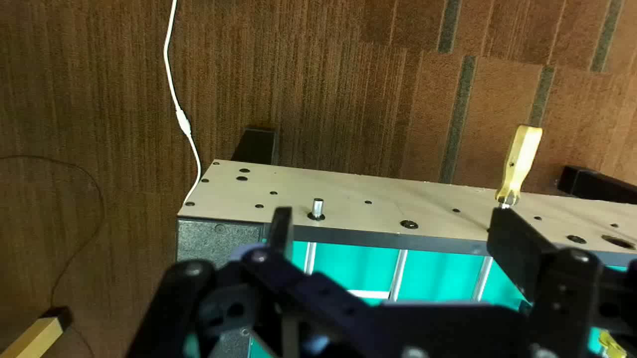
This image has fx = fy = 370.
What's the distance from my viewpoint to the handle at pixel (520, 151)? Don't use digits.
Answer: two feet
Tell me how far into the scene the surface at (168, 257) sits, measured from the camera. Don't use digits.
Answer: five feet
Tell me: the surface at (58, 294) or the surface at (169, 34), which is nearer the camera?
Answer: the surface at (169, 34)
